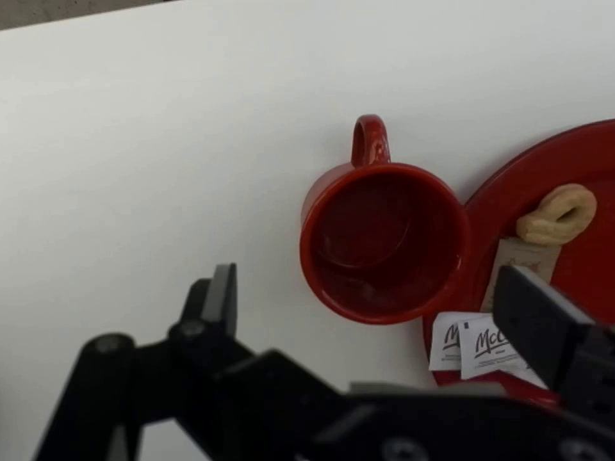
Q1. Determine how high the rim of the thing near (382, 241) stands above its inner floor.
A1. 8.1 cm

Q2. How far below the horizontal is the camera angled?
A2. 76°

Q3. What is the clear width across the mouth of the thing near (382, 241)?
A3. 8.1 cm

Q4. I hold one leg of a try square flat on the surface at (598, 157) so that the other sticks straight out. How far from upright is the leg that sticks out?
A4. 10°

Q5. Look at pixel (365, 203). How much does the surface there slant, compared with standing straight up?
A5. 88°

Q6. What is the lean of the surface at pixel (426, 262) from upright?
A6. 3°

